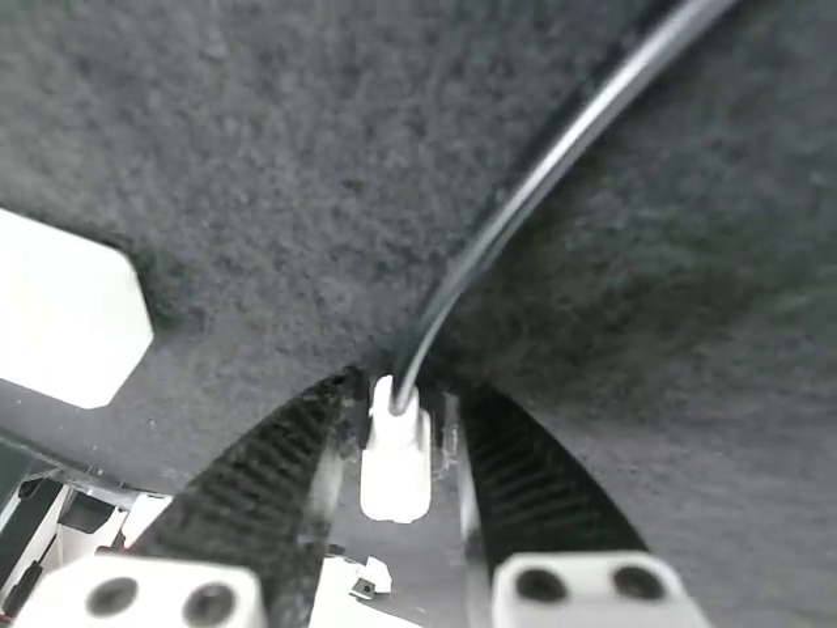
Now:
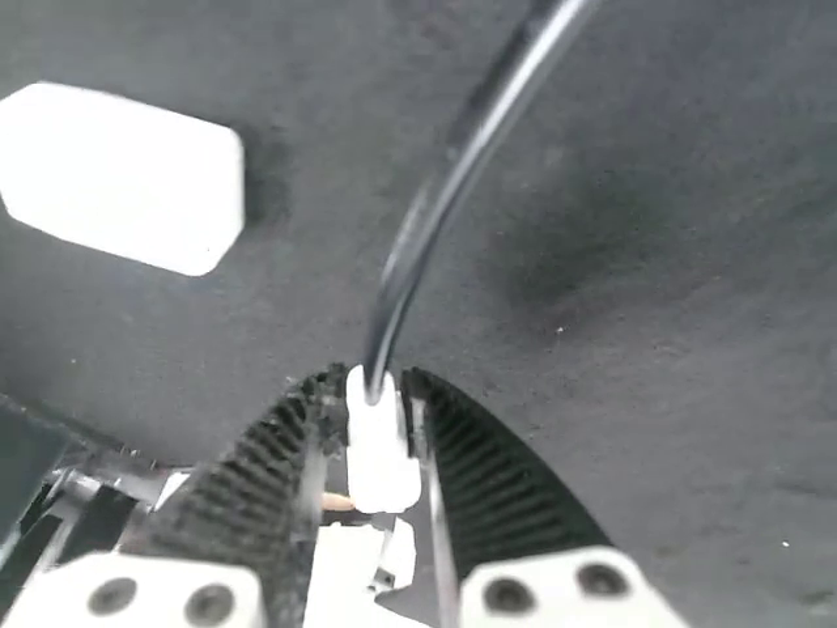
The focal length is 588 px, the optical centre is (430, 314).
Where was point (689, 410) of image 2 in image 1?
[675, 543]
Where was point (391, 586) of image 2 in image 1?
[371, 594]
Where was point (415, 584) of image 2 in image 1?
[393, 595]
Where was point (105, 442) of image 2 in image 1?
[70, 464]
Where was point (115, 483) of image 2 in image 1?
[88, 492]
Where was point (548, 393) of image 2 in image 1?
hidden
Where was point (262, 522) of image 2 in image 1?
on the gripper
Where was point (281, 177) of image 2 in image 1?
[187, 299]
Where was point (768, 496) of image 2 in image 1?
[758, 611]
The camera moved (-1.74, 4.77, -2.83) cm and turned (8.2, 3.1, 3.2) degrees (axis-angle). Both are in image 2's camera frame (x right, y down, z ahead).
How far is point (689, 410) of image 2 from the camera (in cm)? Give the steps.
In image 1: (675, 543)
Lens distortion: small
Without the rotation = (675, 543) rotated by (-8.2, -3.1, -3.2) degrees = (669, 626)
Shift in y = 626 - 410 = 216 px
Pixels from centre = 626 - 314 = 312 px
Depth = (focal length · move down - pixels from centre · move ahead) / shift = (588 · 4.77 - 312 · (-2.83)) / 216 = (2804.76 - (-882.96)) / 216 = 3687.72 / 216 = 17.1 cm
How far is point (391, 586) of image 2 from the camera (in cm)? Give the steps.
In image 1: (371, 594)
Lens distortion: small
Without the rotation = (371, 594) rotated by (-8.2, -3.1, -3.2) degrees = (352, 712)
Shift in y = 712 - 586 = 126 px
Pixels from centre = 712 - 314 = 398 px
Depth = (focal length · move down - pixels from centre · move ahead) / shift = (588 · 4.77 - 398 · (-2.83)) / 126 = (2804.76 - (-1126.34)) / 126 = 3931.1 / 126 = 31.2 cm
